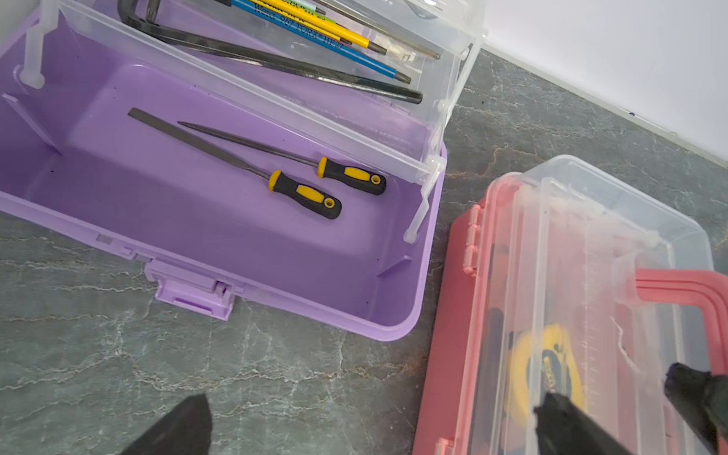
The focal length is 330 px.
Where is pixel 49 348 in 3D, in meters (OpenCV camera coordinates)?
(-0.193, 0.069, 0.207)

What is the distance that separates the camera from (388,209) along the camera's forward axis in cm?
31.1

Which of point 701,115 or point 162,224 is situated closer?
point 162,224

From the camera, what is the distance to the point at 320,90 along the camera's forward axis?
0.250 meters

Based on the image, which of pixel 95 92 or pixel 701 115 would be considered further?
pixel 701 115

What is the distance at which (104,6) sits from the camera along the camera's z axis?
202 mm

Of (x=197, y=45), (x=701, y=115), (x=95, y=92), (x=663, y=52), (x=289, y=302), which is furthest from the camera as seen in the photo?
(x=701, y=115)

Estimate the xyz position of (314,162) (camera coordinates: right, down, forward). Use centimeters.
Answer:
(-4.3, -5.5, 29.9)

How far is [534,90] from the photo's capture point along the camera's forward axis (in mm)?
434

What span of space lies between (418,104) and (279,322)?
0.187m

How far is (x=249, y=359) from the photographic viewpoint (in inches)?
9.40

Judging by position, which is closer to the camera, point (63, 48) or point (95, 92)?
point (63, 48)

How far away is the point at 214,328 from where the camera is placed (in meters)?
0.238

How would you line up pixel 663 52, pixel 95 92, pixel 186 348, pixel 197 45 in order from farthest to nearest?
pixel 663 52 → pixel 95 92 → pixel 186 348 → pixel 197 45

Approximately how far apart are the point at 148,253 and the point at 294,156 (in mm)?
149

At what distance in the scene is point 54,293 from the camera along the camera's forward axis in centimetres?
21.6

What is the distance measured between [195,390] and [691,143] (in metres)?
0.730

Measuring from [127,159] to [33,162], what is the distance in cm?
5.1

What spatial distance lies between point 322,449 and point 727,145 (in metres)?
0.738

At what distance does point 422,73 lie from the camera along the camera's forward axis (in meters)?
0.260

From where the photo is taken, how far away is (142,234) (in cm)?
24.1

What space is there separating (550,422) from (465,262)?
0.162m

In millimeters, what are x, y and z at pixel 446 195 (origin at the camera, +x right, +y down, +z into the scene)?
(83, -30, 336)
